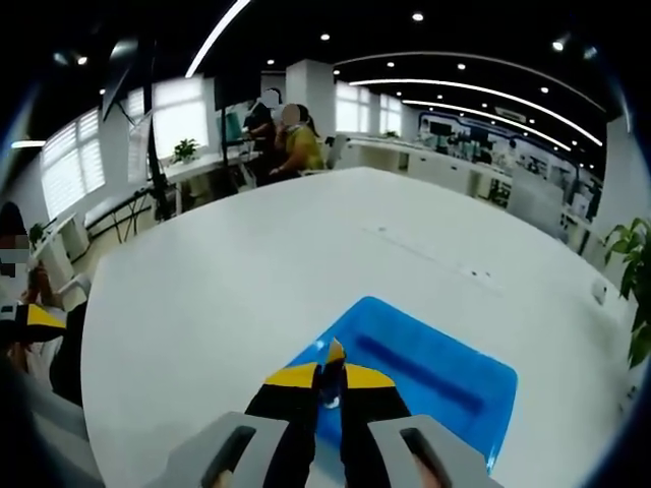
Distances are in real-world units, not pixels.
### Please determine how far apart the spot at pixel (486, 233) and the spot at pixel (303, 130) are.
approximately 1.63 meters

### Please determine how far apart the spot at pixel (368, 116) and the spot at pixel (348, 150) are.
approximately 3.06 meters

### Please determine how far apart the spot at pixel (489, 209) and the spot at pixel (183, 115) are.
approximately 4.54 meters

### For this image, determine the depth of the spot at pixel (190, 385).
approximately 0.15 meters

